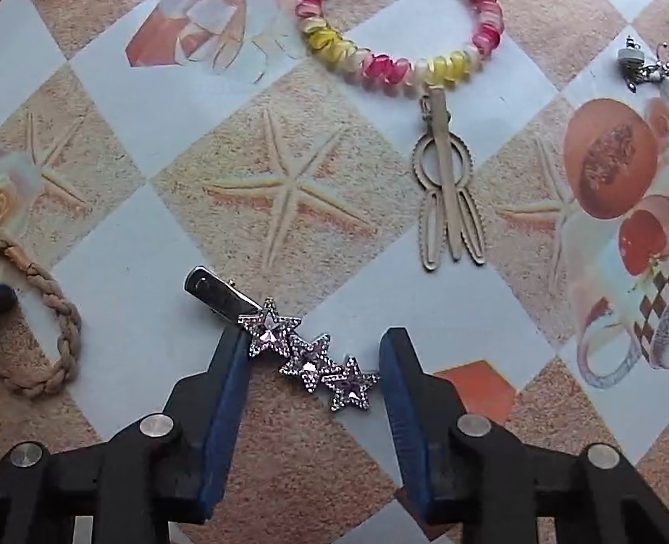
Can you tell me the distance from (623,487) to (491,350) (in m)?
0.07

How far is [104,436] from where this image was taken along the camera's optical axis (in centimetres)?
12.5

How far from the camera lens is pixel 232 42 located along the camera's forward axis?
0.440 feet

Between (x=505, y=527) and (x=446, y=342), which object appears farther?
(x=446, y=342)

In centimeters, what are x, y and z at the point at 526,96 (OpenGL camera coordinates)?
(6.9, 6.0, -13.8)

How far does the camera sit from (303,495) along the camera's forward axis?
12.7cm

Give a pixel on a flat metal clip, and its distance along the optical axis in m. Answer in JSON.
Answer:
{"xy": [445, 186], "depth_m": 0.131}

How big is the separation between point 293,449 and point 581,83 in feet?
0.54

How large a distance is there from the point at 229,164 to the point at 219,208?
0.01 meters

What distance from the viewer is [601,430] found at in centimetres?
13.2

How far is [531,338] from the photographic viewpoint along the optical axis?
133 mm

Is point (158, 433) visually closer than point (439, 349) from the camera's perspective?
Yes

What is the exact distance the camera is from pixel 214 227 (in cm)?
13.0

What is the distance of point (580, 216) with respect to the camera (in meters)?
0.14

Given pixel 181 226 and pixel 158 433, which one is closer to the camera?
pixel 158 433

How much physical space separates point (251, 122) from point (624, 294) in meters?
0.14

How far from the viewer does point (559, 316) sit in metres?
0.13

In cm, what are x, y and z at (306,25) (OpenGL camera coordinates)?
(-0.8, 8.0, -12.9)

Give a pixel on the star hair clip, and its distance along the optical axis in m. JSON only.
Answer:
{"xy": [284, 337], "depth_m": 0.127}
